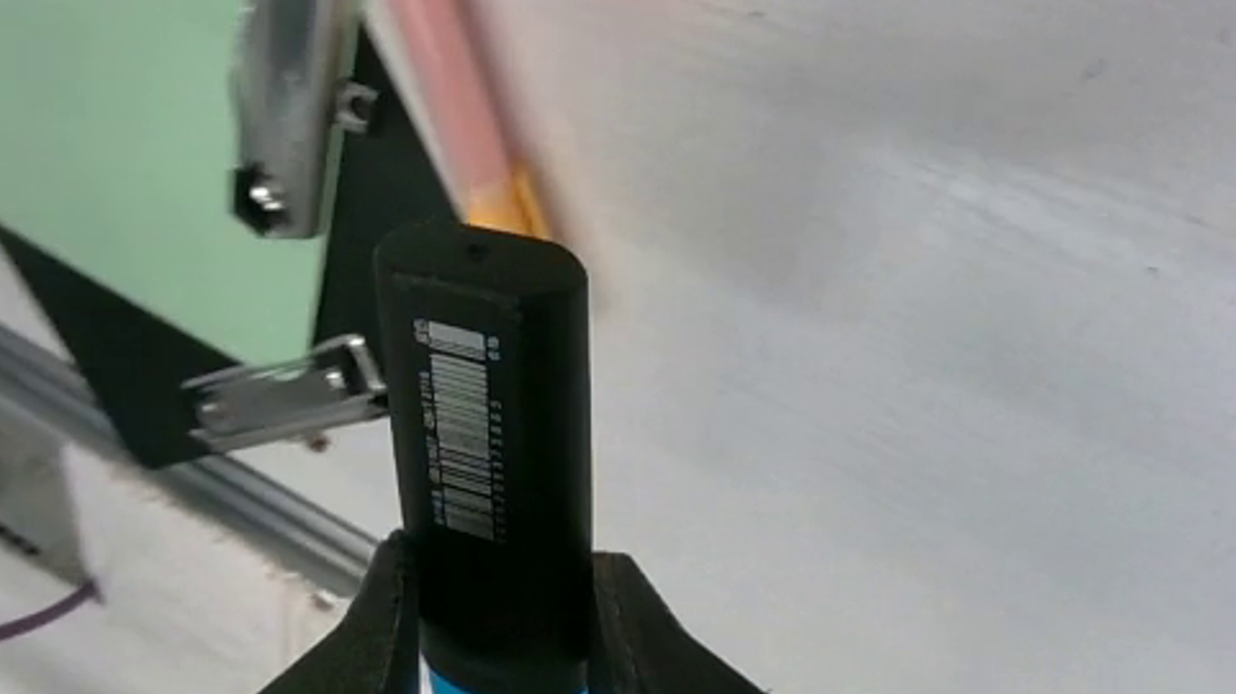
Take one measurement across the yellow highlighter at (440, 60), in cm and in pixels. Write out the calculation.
Physical span ≈ 1.5 cm
Endpoints: (414, 71), (474, 48)
Apparent span = sqrt((474 - 414)^2 + (71 - 48)^2) = 64 px
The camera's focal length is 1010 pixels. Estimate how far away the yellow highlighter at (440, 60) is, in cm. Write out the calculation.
Distance from the camera = focal length * physical span / apparent span = 1010 * 1.5 / 64 = 23.7 cm
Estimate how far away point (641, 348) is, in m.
0.266
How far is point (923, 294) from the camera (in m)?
0.220
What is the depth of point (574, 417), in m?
0.115
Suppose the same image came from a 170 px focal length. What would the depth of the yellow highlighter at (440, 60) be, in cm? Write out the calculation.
Distance from the camera = focal length * physical span / apparent span = 170 * 1.5 / 64 = 4.0 cm
